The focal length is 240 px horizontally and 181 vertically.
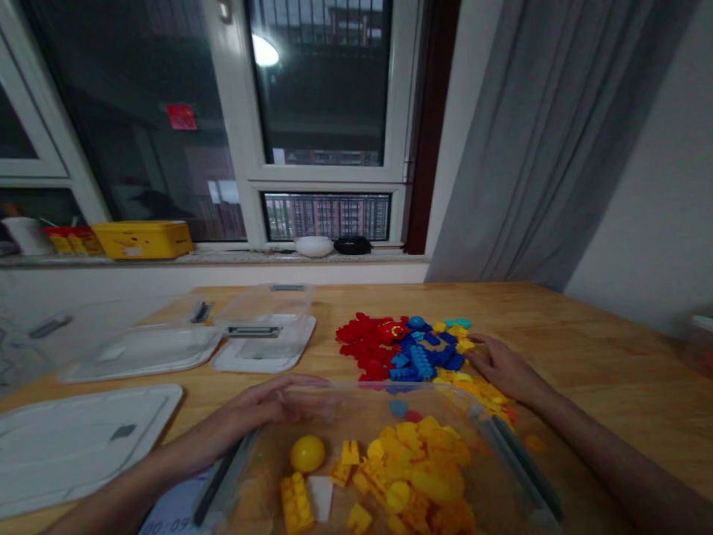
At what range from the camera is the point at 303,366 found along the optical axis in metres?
0.457

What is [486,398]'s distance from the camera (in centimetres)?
36.4

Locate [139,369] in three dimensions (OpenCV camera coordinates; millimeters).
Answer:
(-401, 250, 443)

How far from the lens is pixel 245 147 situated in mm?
809

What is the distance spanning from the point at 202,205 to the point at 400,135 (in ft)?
10.229

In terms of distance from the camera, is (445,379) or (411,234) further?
(411,234)

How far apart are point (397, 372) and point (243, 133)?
3.314 feet

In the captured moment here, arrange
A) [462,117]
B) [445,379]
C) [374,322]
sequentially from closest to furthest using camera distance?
[445,379], [374,322], [462,117]

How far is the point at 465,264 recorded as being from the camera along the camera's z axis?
903 mm

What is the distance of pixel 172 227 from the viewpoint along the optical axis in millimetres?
801

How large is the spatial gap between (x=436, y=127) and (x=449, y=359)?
846 mm

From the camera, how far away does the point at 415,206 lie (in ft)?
2.652

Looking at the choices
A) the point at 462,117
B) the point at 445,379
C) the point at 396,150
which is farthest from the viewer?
the point at 396,150

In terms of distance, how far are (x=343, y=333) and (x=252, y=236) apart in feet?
2.160

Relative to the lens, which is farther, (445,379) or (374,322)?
(374,322)

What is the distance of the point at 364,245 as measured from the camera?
2.898 feet

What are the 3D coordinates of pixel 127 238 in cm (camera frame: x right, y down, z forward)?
(-71.4, -11.9, 75.1)

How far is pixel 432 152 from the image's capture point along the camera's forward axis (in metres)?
0.754

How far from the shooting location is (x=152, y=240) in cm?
76.3

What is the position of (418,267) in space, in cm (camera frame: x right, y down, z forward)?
(24.1, 0.0, 92.2)

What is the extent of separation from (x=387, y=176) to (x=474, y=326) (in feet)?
2.420

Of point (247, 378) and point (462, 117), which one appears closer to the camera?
point (247, 378)

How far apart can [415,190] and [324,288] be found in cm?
55.4
